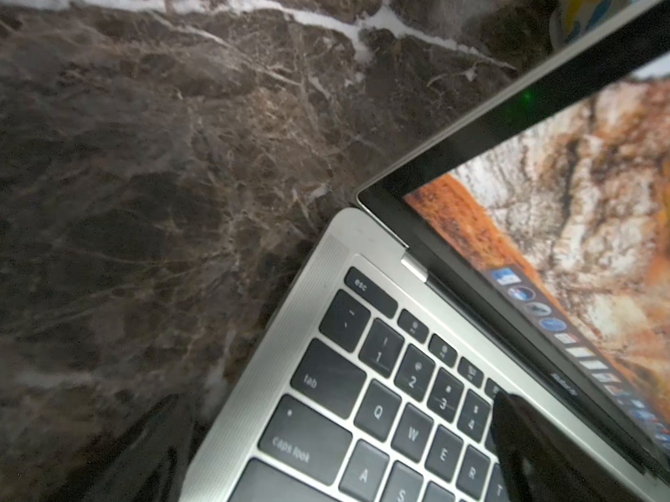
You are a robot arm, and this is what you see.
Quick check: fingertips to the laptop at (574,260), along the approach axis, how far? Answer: 28 mm
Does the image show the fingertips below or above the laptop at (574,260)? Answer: Below
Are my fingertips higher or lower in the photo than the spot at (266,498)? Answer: Higher
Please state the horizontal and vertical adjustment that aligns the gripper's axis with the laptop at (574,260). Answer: 76 mm right, then 30 mm up
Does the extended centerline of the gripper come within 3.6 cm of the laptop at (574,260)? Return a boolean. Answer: False
